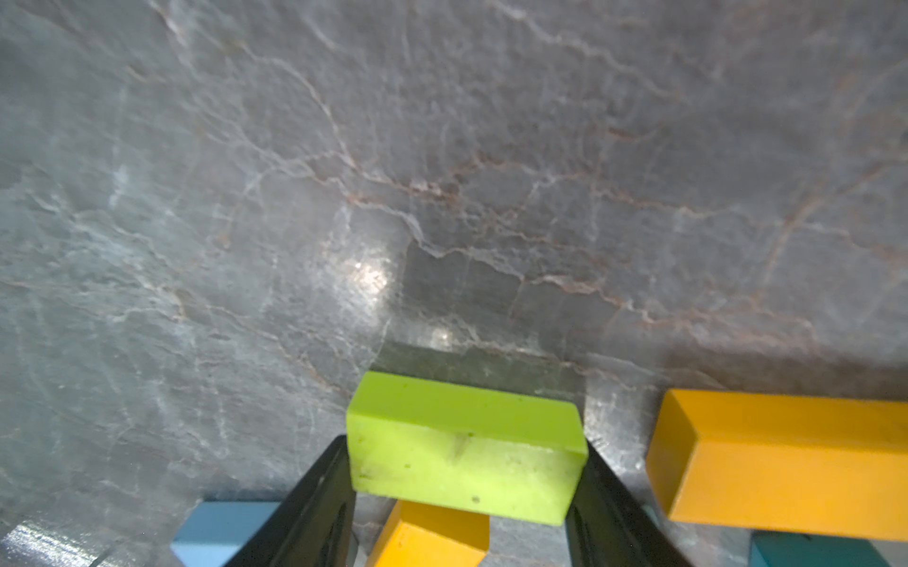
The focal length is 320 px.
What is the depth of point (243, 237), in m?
0.077
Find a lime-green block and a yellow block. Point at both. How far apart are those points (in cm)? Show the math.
Lime-green block: pixel (449, 445), depth: about 7.9 cm
Yellow block: pixel (783, 463), depth: about 7.1 cm
Difference across the image: about 7.5 cm
Depth difference = 7.9 - 7.1 = 0.8 cm
Distance = sqrt(difference across the image^2 + depth difference^2) = sqrt(7.5^2 + 0.8^2) = 7.5 cm
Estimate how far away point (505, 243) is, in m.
0.071
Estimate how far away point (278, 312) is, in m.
0.085
